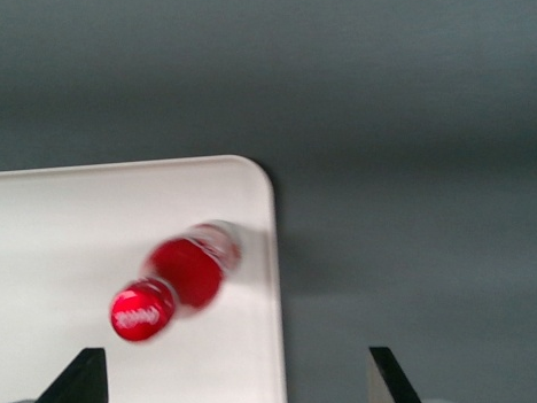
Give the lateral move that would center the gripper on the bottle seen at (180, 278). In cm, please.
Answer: left: 3.5cm
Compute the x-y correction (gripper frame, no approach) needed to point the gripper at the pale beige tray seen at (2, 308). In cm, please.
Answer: left: 22.8cm and down: 7.4cm
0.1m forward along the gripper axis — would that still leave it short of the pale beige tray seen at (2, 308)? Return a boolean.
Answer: true
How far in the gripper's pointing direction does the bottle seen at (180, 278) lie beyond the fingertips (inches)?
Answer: 3.6in
